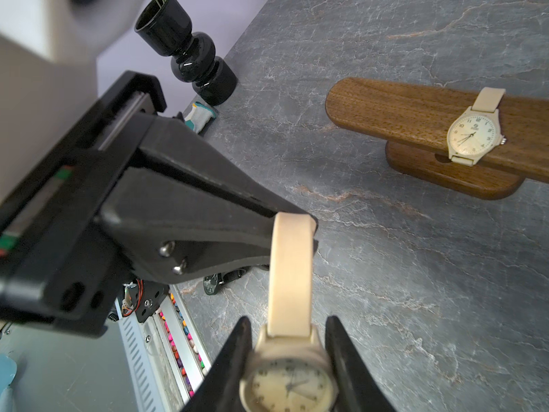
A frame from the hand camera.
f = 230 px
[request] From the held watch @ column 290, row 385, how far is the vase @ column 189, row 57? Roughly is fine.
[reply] approx. 52 cm
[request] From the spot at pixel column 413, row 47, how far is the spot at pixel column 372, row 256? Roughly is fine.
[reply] approx. 29 cm
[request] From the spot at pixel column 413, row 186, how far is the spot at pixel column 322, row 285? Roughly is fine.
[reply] approx. 15 cm
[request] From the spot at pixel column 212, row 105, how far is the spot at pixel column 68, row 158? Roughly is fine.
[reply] approx. 50 cm
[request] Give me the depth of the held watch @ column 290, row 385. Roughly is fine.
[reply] approx. 7 cm
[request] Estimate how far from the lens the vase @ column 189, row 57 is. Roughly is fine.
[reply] approx. 45 cm
